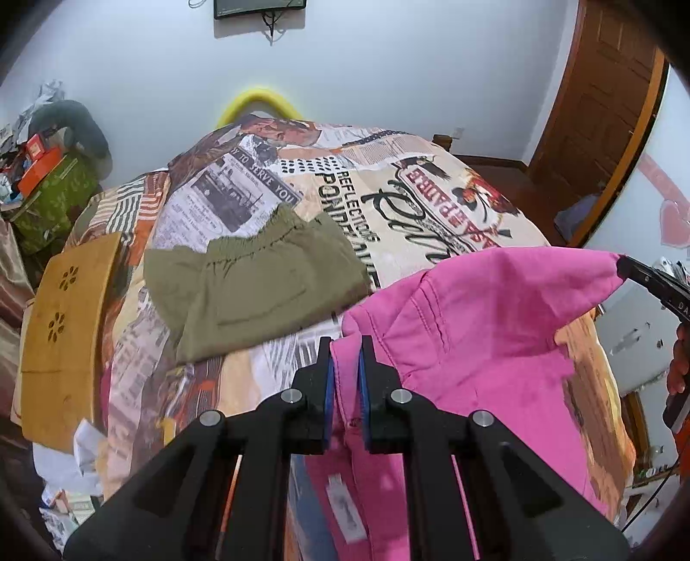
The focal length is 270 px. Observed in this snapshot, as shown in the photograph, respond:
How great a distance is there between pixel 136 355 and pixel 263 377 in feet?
0.60

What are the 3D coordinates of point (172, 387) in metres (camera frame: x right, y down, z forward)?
(-0.226, 0.143, 0.269)

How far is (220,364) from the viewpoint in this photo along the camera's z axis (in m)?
0.29

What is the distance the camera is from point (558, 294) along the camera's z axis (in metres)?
0.16

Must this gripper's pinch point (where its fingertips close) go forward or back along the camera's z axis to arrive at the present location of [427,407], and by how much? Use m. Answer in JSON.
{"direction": "back", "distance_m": 0.060}

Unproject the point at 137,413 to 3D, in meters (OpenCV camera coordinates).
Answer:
(-0.261, 0.170, 0.221)

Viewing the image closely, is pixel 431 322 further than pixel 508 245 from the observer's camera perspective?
No

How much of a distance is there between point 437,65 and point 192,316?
1.64 m

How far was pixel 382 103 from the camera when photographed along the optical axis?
4.057 ft

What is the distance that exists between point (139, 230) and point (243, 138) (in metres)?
0.39

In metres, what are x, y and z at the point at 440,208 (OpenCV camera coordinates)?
(0.180, -0.134, 0.474)

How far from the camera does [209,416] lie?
0.06 meters

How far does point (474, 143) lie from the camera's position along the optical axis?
160.0 cm

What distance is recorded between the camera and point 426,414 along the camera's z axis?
68 millimetres

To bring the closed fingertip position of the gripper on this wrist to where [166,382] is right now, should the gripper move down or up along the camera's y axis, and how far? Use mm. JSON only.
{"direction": "down", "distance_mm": 102}

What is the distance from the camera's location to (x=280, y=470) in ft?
0.16

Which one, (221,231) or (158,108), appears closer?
(221,231)

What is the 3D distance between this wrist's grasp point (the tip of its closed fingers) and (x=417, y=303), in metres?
0.04

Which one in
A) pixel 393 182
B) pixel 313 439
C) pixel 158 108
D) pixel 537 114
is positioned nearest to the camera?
pixel 313 439

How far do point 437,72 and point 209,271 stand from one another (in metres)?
1.56

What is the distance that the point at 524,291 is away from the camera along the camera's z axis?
5.92 inches

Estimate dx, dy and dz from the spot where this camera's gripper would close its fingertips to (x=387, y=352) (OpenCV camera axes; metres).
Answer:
(0.021, 0.003, 0.000)

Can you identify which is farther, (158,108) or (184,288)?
(158,108)

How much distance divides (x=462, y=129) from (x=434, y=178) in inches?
56.23

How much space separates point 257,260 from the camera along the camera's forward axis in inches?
14.04

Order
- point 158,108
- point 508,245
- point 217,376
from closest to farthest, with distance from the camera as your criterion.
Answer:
point 217,376 < point 508,245 < point 158,108

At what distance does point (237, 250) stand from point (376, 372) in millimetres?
339
